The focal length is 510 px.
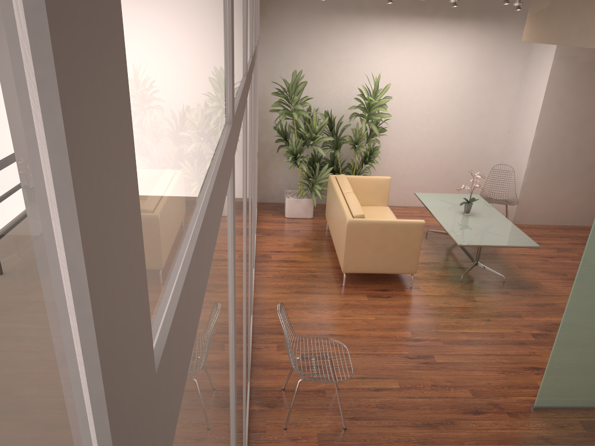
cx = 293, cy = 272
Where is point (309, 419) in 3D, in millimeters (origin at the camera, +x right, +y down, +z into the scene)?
(122, 1110, 3877)

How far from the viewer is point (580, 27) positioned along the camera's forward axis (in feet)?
11.7

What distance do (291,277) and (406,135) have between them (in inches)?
136

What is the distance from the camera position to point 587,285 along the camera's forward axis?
3600 millimetres

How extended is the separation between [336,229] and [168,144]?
585 cm

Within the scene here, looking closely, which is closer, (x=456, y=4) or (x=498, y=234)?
(x=498, y=234)

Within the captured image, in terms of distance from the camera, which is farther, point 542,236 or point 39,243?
point 542,236

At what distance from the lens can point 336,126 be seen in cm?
743

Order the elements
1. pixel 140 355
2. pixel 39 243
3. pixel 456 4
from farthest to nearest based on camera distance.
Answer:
pixel 456 4 → pixel 140 355 → pixel 39 243

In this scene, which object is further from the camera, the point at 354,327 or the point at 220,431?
the point at 354,327

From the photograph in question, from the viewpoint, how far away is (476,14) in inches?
286

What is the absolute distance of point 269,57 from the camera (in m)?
7.37

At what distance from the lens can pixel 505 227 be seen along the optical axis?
617 centimetres

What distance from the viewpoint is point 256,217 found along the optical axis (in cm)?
736

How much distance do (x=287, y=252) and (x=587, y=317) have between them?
367 centimetres

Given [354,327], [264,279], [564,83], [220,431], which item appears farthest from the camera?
[564,83]

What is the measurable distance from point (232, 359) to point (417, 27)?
718 cm

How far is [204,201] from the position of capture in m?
0.68

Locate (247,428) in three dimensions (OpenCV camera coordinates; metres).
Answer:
(-0.32, 1.09, 3.60)

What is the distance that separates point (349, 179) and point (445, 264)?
175 centimetres

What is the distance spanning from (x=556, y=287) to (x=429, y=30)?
4013 mm

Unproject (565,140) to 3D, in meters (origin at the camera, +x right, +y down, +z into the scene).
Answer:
(3.92, -1.91, 7.41)

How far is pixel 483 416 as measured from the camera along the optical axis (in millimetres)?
3994
